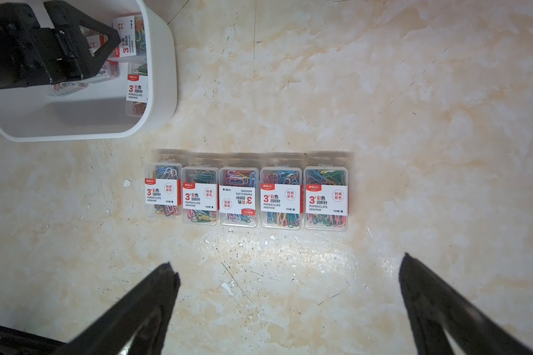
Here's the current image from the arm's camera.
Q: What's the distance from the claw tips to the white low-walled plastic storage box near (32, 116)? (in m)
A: 0.447m.
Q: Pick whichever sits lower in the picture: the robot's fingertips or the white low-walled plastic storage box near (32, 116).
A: The robot's fingertips.
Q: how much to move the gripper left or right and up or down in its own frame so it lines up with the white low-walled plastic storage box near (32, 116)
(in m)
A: 0.371m left, 0.029m down.
